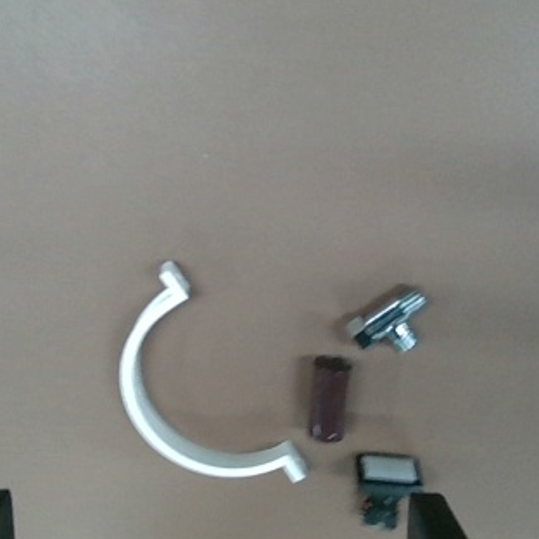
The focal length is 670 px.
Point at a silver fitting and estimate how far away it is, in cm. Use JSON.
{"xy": [382, 322], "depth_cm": 49.2}
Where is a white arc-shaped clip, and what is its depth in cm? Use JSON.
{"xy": [218, 463], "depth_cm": 53.5}
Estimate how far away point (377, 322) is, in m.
0.493
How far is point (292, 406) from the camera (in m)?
0.534
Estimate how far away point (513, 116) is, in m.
0.462
